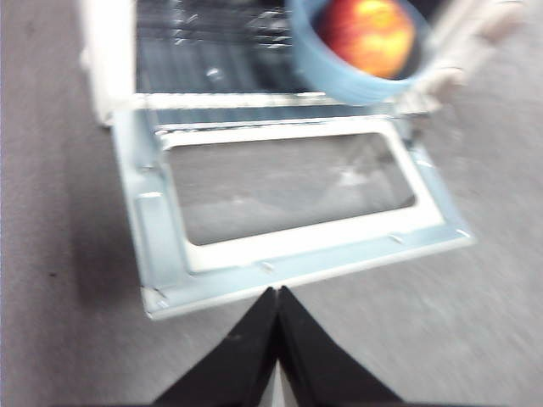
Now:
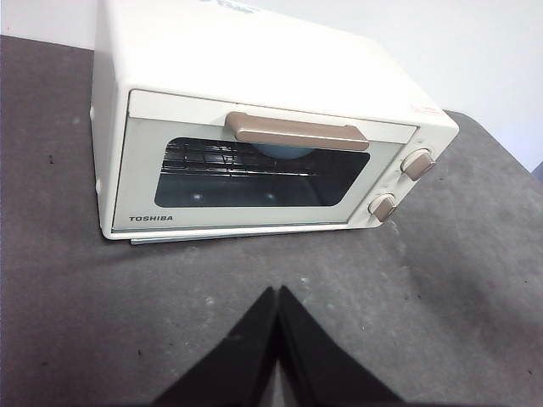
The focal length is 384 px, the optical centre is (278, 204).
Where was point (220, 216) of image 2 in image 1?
[245, 98]
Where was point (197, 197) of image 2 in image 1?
[215, 71]
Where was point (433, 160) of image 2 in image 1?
[525, 18]
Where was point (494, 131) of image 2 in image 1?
out of view
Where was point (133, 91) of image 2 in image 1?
out of view
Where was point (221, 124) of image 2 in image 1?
out of view
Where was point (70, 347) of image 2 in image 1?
[82, 255]
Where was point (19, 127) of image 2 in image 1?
out of view
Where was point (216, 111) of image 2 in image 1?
out of view
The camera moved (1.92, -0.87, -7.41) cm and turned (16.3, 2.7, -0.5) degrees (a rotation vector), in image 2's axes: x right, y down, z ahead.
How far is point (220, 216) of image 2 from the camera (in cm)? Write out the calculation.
Match in image 1: (245, 98)
Lens distortion: small
Corrected for the turn = (245, 98) rotated by (-16.3, -2.7, 0.5) degrees = (229, 209)
Parallax in x = 229 - 220 = 9 px, too small to triangulate
Depth ~ 42.1 cm
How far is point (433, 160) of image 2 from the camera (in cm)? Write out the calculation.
Match in image 1: (525, 18)
Lens distortion: small
Corrected for the turn = (525, 18) rotated by (-16.3, -2.7, 0.5) degrees = (482, 144)
Parallax in x = 482 - 433 = 49 px
Pixels from centre = 482 - 278 = 204 px
Depth = (focal length * move right - pixels from centre * move ahead) / parallax = (384 * 1.92 - 204 * (-7.41)) / 49 = (737.28 - (-1511.64)) / 49 = 2248.92 / 49 = 45.9 cm
